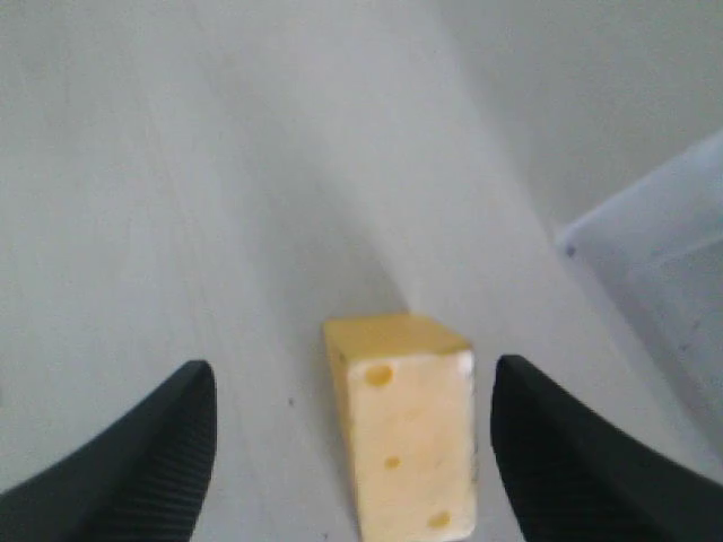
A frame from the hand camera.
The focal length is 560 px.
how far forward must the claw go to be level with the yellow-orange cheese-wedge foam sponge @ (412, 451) Approximately 12 mm.
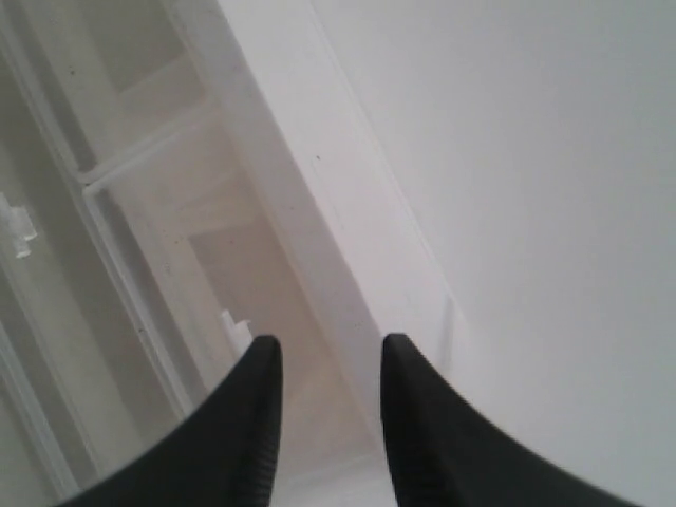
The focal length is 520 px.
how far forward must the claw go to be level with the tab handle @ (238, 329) Approximately 85 mm.
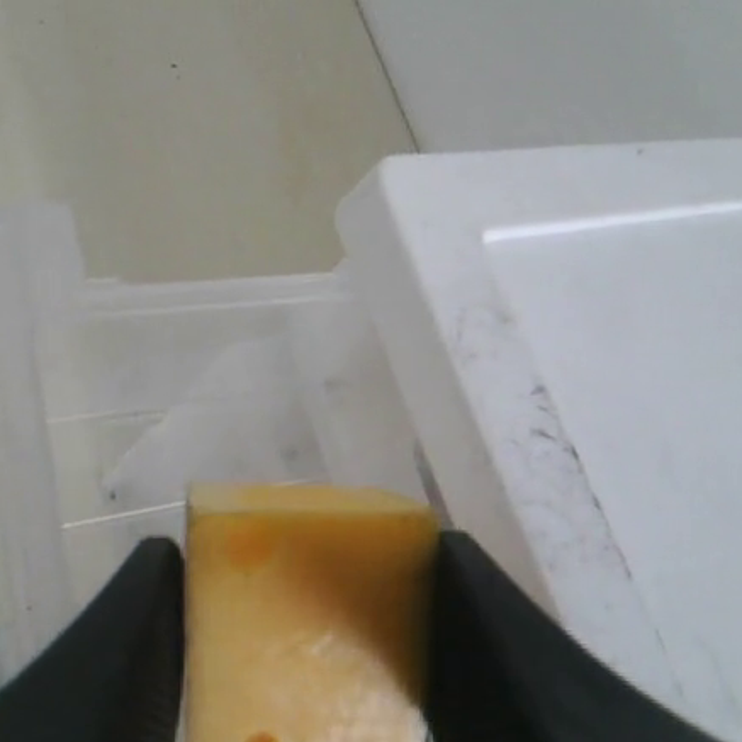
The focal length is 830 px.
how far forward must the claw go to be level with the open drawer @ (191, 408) Approximately 256 mm.
